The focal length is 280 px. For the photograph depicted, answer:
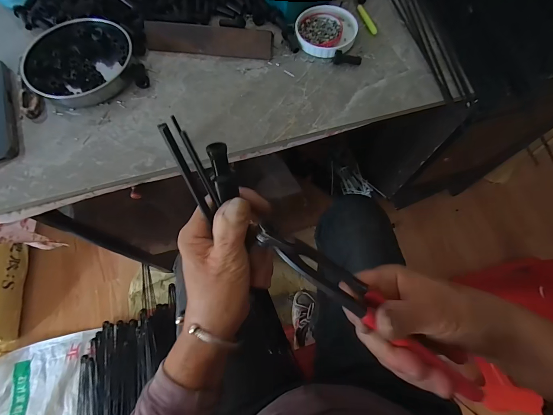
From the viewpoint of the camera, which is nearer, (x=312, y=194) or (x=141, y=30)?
(x=141, y=30)

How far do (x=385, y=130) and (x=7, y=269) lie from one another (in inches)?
55.47

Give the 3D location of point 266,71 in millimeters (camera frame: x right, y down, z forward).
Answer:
(-15, -196, 409)

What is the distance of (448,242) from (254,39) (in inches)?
46.98

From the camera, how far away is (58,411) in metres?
0.950

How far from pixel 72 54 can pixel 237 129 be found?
0.898 ft

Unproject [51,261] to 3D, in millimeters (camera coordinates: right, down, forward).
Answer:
(-890, 215, 1136)

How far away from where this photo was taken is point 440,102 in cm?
38.6

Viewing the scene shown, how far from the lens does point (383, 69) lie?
40.5 cm

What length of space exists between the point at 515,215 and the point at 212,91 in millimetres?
1422

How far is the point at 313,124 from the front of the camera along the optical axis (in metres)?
0.374

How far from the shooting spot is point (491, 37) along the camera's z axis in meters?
0.400

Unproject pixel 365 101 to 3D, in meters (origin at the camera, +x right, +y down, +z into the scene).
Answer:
(0.122, -0.146, 0.388)

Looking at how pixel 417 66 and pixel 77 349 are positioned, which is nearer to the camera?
pixel 417 66

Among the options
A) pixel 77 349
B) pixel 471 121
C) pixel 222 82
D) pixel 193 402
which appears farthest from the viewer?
pixel 77 349

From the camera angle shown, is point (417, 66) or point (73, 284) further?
point (73, 284)

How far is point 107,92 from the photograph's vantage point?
390 mm

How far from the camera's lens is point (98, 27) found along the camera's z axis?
417 millimetres

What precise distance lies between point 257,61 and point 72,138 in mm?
275

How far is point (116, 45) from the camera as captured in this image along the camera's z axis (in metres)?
0.422

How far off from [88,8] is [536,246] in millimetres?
1626

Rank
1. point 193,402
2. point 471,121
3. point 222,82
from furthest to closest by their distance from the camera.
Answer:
point 471,121, point 222,82, point 193,402

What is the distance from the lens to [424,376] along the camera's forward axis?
0.628 ft
